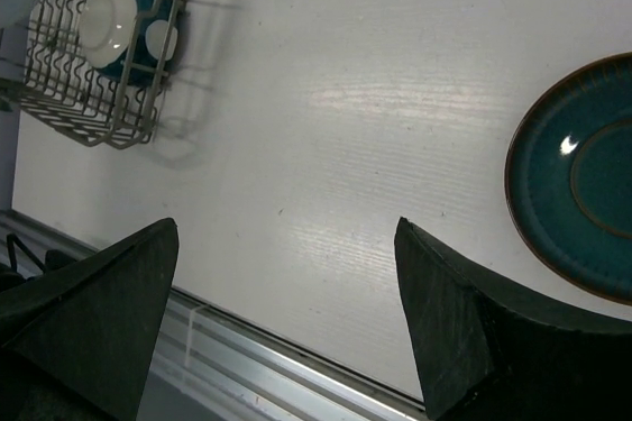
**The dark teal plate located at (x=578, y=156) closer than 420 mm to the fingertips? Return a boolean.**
True

